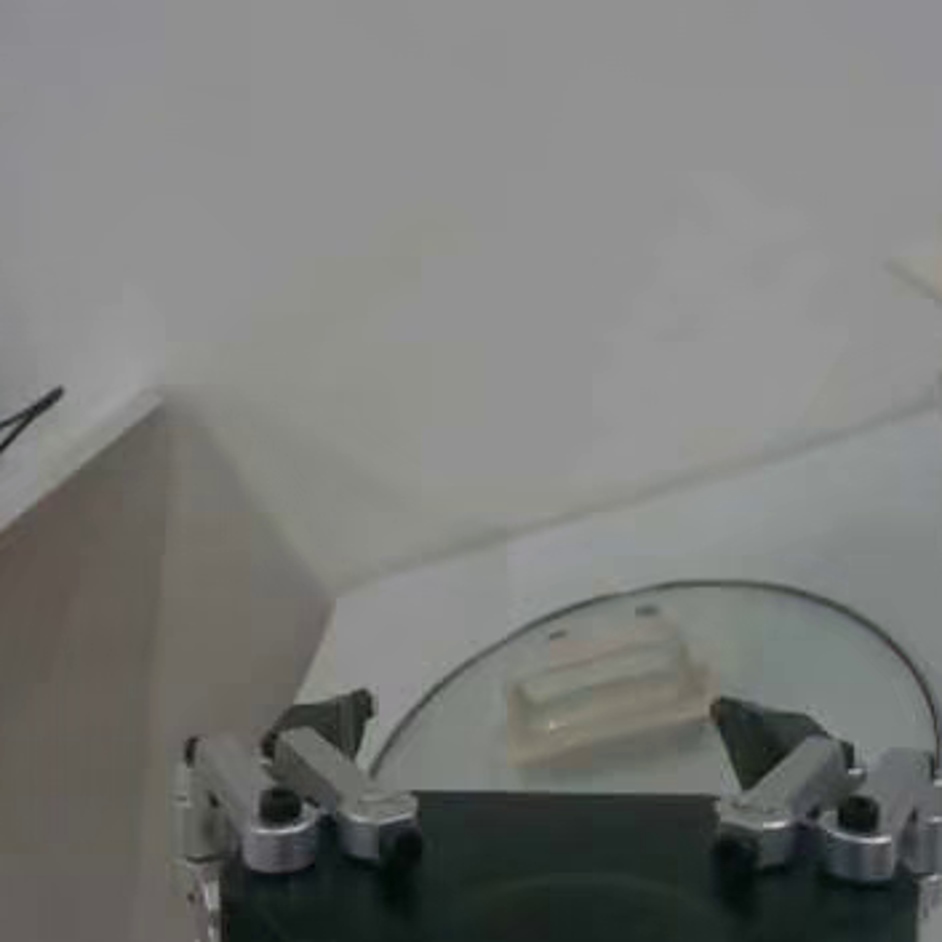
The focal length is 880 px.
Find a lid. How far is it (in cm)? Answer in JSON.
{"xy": [575, 708], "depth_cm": 40.5}
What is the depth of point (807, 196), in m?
0.573
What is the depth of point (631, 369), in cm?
62.5
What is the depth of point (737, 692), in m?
0.437
